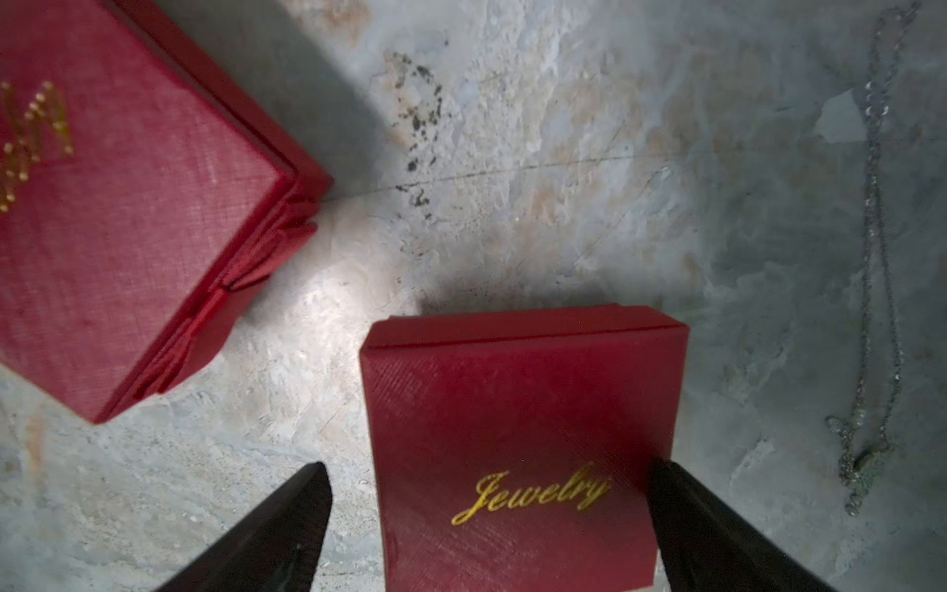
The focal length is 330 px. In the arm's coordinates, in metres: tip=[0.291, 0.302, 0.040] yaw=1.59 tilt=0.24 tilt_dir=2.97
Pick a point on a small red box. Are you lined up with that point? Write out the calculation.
Small red box: at (517, 435)
Spot straight below the gripper: (484, 482)
Offset right in the picture ≈ 0.008 m
Offset up in the picture ≈ 0.017 m
Picture right, in the arm's axes = (cos(yaw), sin(yaw)) = (cos(1.59), sin(1.59)) = (-0.019, 1.000)
Picture up, in the arm's axes = (-sin(yaw), cos(yaw)) = (-1.000, -0.019)
Move = offset right × picture right + offset up × picture up = 0.008 × (-0.019, 1.000) + 0.017 × (-1.000, -0.019) = (-0.017, 0.008) m
New position = tip + move = (0.291, 0.302) + (-0.017, 0.008) = (0.274, 0.310) m
Length of the move = √((-0.017)² + 0.008²) = 0.019 m
Lined up (within 0.02 m)? 0.019 < 0.02, so yes
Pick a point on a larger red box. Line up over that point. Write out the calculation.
Larger red box: at (117, 205)
Spot straight below the gripper: (484, 482)
Offset right in the picture ≈ -0.080 m
Offset up in the picture ≈ 0.072 m
Picture right, in the arm's axes = (cos(yaw), sin(yaw)) = (cos(1.59), sin(1.59)) = (-0.019, 1.000)
Picture up, in the arm's axes = (-sin(yaw), cos(yaw)) = (-1.000, -0.019)
Move = offset right × picture right + offset up × picture up = -0.080 × (-0.019, 1.000) + 0.072 × (-1.000, -0.019) = (-0.070, -0.081) m
New position = tip + move = (0.291, 0.302) + (-0.070, -0.081) = (0.221, 0.221) m
Length of the move = √((-0.070)² + (-0.081)²) = 0.107 m
Lined up to begin with (within 0.02 m)? 0.107 ≥ 0.02, so no
